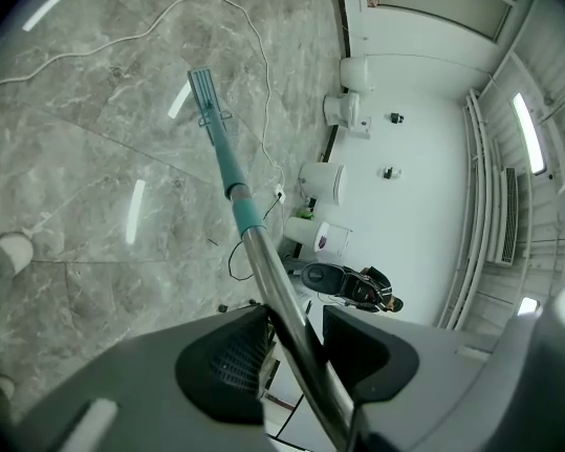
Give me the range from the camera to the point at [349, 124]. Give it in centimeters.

Maybe 192 cm.

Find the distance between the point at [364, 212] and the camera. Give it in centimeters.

The depth is 221 cm.

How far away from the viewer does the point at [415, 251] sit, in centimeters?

Depth: 186 cm.

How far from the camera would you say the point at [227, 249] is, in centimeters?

102 cm, roughly.

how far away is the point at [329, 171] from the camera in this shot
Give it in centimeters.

Depth: 161 cm.

